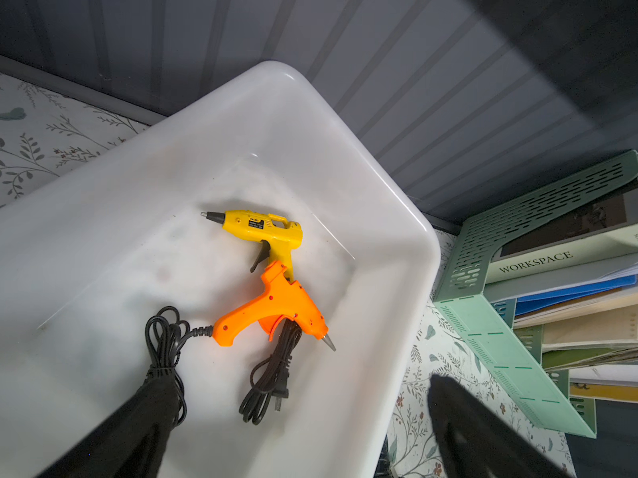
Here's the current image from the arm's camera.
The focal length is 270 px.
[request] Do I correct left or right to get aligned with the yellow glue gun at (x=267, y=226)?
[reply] left
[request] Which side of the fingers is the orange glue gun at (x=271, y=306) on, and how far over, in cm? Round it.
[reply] 3 cm left
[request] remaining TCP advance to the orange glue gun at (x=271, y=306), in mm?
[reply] 175 mm
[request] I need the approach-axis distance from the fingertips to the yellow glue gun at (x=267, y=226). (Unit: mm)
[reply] 250 mm
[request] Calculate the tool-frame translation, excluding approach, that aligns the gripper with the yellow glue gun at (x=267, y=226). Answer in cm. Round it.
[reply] 4 cm left and 5 cm down
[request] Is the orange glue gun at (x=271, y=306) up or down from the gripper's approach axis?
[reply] down
